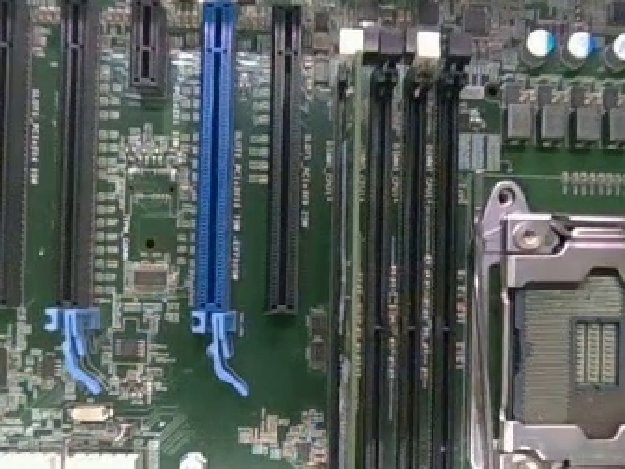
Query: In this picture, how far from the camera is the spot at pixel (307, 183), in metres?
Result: 0.225
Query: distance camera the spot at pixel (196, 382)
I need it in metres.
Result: 0.218
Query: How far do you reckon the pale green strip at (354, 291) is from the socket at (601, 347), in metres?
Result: 0.078
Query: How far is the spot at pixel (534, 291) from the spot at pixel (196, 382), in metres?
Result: 0.106
